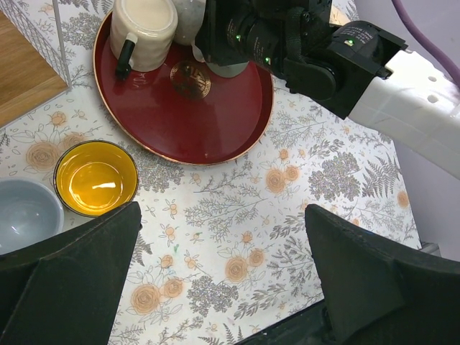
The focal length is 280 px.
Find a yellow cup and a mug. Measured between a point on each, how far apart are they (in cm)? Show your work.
Yellow cup: at (96, 176), depth ~ 38.5 cm
Mug: at (144, 24), depth ~ 36.3 cm
Difference in the image plane ~ 21.0 cm
Depth difference = 38.5 - 36.3 = 2.2 cm
Distance = sqrt(difference in the image plane**2 + depth difference**2) = sqrt(21.0**2 + 2.2**2) = 21.1 cm
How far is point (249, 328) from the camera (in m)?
0.454
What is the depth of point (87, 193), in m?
0.378
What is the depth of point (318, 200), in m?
0.556
